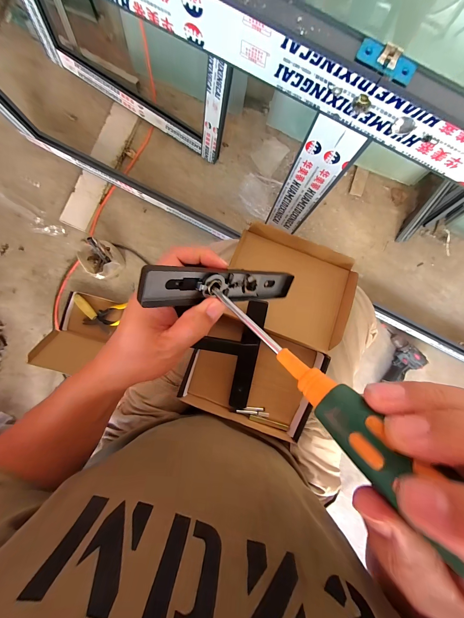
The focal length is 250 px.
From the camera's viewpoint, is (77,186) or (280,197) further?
(77,186)

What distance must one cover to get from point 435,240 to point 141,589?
4.110ft

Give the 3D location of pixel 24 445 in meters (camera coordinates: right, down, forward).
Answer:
(-0.233, 0.153, 0.277)

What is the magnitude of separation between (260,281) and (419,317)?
3.333 feet

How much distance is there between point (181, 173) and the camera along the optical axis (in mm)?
922

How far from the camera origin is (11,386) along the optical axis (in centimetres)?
89.9

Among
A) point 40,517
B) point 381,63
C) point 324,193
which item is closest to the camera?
point 40,517

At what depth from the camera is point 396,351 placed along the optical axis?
913 mm

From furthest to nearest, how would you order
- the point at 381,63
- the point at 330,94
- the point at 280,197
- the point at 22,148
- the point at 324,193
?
the point at 22,148 > the point at 280,197 > the point at 324,193 > the point at 330,94 > the point at 381,63

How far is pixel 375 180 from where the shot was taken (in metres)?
0.96

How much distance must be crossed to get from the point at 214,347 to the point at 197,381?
0.231 feet

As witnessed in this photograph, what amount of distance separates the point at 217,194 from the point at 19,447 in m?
0.91

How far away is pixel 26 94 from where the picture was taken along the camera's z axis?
3.056 feet

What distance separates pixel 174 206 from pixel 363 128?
2.247 ft

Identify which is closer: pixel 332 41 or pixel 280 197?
pixel 332 41

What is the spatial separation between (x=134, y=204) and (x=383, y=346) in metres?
1.07

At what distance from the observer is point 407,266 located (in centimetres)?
96.6

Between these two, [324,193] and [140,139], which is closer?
[324,193]

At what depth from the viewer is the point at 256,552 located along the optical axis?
23.5 centimetres

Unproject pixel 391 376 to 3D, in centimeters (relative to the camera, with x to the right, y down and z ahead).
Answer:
(58.6, 24.7, 90.5)

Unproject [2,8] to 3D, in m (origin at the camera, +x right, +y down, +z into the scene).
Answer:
(-0.836, -1.099, 0.901)

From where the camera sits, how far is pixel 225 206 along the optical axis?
94.0cm

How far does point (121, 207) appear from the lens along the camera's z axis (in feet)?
2.99
